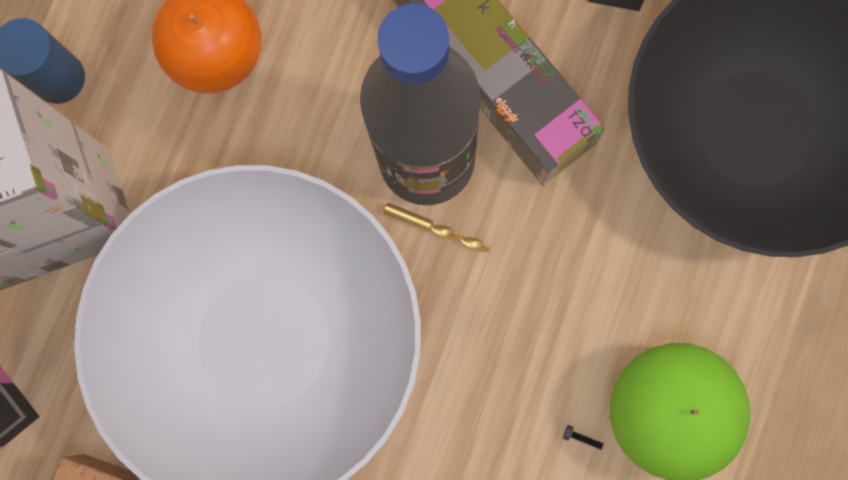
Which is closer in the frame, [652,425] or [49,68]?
[652,425]

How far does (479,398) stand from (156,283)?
0.671 feet

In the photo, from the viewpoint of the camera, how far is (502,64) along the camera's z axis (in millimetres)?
665

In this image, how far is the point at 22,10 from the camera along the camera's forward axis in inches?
59.40

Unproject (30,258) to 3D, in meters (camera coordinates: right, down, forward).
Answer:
(-0.225, 0.011, 0.647)

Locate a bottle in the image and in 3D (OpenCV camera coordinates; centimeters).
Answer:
(421, 108), at (-0.1, -6.1, 52.2)

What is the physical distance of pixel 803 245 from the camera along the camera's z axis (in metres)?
0.64

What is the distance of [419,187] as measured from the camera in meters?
0.64

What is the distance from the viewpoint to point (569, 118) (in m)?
0.66

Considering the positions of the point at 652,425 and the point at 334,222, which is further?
the point at 334,222

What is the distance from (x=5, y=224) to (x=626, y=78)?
0.37m

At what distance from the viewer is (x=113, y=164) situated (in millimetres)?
702

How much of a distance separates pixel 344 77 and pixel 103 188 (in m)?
0.16

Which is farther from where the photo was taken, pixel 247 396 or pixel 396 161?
pixel 247 396

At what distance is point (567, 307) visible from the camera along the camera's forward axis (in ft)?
2.25

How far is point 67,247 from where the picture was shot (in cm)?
65.2

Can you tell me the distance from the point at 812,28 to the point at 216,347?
1.336ft

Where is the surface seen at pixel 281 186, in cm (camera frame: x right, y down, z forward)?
(-8.2, -3.1, 65.5)
